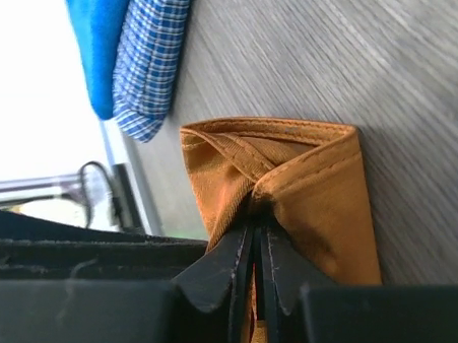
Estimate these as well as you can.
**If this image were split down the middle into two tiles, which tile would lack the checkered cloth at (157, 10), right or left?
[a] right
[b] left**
[a]

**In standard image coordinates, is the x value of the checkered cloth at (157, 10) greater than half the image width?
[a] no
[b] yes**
[a]

